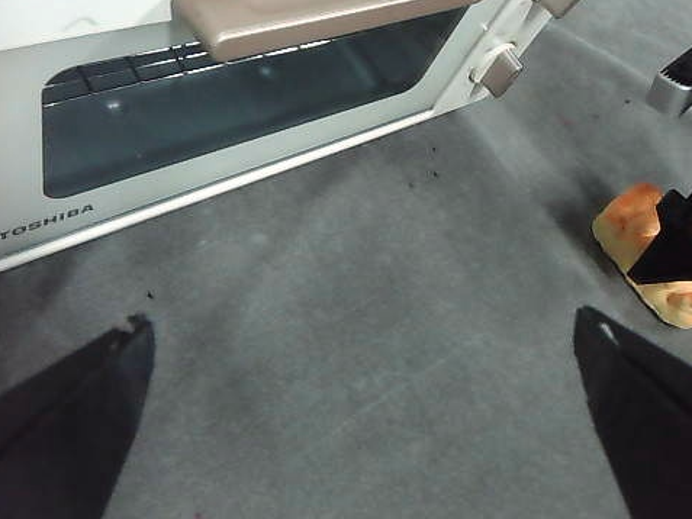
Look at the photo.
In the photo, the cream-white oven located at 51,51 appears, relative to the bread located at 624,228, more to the left.
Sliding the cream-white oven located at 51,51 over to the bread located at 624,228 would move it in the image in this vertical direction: down.
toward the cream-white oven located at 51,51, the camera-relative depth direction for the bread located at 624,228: closer
